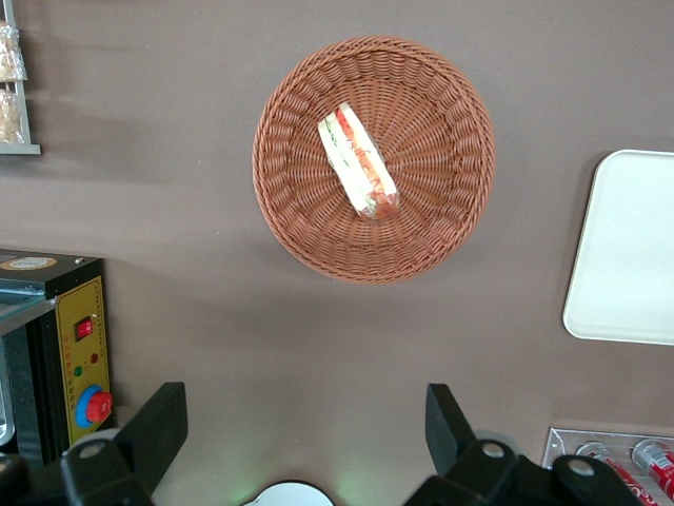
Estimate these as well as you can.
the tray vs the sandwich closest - The sandwich.
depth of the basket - 53cm.
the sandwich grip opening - 5cm.
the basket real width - 29cm.
